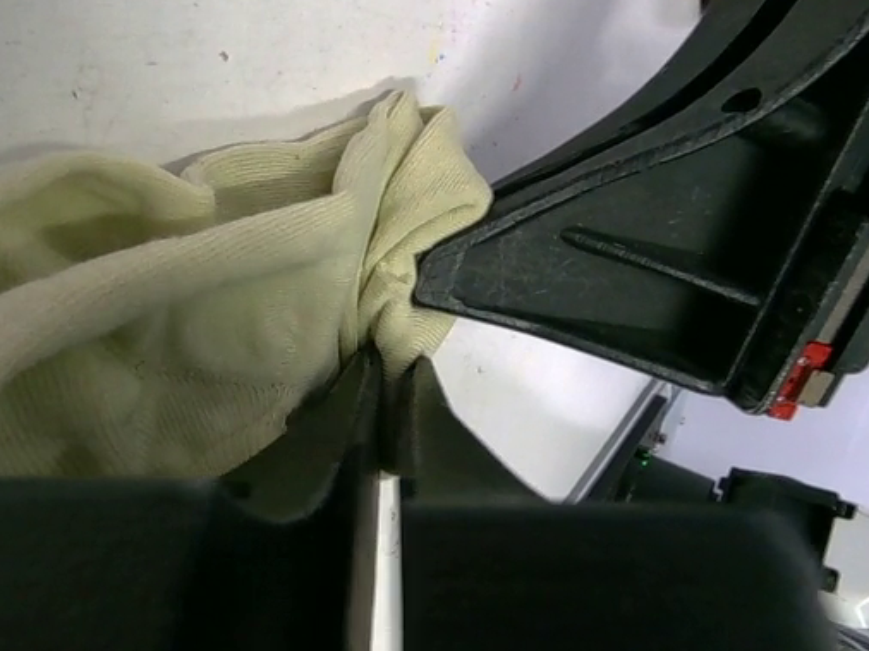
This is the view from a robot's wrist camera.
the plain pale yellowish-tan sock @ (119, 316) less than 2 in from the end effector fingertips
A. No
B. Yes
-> A. No
